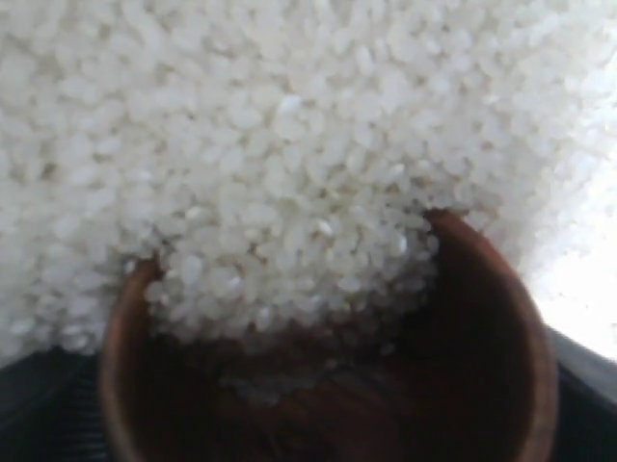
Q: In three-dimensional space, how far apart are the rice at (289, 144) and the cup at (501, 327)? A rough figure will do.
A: around 5 cm
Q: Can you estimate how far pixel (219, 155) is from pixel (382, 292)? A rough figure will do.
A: around 4 cm
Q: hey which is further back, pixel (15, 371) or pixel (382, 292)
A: pixel (382, 292)
